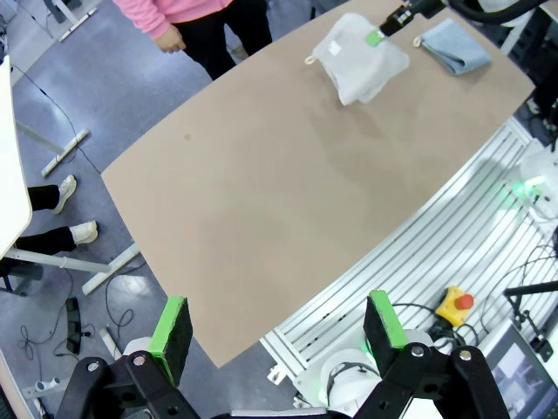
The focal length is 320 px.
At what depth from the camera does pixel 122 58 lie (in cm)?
205.9

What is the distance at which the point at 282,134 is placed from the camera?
2.422 ft

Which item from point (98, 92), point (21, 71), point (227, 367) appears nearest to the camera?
point (227, 367)

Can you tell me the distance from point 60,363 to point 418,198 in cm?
218.6

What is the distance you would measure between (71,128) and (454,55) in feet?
7.867

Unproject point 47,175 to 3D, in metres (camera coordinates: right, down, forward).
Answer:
(-1.696, -0.291, 1.888)

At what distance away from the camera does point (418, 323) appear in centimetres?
72.2

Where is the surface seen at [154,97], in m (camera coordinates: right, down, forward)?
(-0.818, -0.782, 1.898)

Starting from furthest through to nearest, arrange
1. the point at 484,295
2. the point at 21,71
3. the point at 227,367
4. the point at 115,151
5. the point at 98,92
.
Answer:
the point at 21,71
the point at 98,92
the point at 115,151
the point at 227,367
the point at 484,295

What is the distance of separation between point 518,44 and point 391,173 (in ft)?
6.741

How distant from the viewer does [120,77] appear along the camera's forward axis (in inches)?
78.86

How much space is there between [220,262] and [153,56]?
199.7 centimetres

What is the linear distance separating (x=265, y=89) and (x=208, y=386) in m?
1.430

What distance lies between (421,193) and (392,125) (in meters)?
0.180

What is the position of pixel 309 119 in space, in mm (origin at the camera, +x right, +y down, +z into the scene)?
(76, -232, 740)

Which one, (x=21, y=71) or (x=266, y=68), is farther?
(x=21, y=71)

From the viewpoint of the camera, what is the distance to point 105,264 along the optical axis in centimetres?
157.1

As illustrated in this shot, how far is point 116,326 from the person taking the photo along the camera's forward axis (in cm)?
157.7

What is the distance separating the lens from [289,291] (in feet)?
2.136

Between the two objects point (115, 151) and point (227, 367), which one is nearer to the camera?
point (227, 367)

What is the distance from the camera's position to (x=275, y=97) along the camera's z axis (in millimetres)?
767

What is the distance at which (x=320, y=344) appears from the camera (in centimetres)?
74.4

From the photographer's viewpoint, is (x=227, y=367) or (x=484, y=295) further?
(x=227, y=367)
